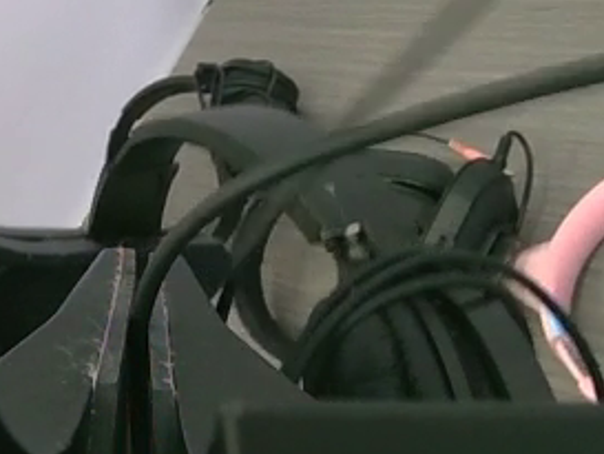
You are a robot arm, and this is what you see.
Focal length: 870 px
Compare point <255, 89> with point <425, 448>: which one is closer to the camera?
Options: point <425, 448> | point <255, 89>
point <425, 448>

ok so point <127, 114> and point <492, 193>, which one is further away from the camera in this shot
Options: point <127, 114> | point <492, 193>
point <127, 114>

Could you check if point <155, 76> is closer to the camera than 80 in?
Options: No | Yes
Yes

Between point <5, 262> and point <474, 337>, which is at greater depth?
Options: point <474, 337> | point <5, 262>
point <5, 262>

